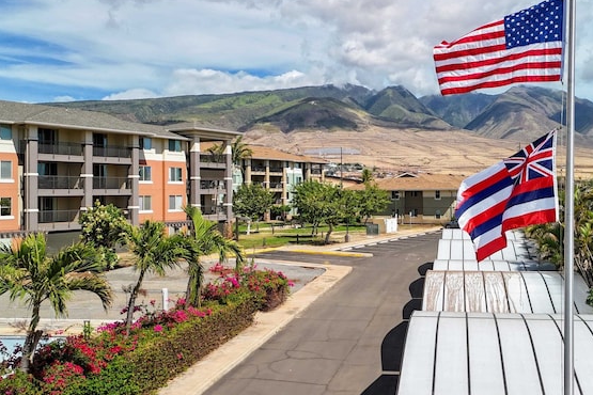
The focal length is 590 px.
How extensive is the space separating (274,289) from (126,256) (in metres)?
23.8

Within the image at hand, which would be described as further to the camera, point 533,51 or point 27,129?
point 27,129

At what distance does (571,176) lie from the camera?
9339 millimetres

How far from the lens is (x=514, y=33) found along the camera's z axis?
33.6ft

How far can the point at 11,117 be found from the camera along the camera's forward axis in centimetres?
4595

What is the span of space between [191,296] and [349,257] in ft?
95.0

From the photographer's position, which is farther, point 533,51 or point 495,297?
point 495,297

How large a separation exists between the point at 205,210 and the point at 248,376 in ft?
142

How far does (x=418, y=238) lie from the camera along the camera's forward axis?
6762cm

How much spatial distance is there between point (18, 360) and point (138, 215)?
4008cm

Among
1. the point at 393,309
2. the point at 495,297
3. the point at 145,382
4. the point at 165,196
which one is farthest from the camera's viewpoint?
the point at 165,196

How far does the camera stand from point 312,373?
65.9ft

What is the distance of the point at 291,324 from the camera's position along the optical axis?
2735cm

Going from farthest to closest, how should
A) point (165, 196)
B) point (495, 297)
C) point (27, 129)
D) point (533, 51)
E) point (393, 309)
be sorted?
1. point (165, 196)
2. point (27, 129)
3. point (393, 309)
4. point (495, 297)
5. point (533, 51)

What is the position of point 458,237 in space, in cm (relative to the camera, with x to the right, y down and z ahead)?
(979, 242, 3552)

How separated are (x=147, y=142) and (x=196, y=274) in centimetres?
3603

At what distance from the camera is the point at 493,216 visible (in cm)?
1170

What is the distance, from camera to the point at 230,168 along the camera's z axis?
212ft

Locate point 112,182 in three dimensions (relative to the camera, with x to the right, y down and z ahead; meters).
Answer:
(-16.37, -1.38, 52.94)

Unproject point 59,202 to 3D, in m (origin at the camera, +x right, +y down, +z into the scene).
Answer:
(-19.91, 0.41, 49.97)

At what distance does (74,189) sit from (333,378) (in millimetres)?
36561

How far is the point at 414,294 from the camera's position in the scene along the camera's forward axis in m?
33.2
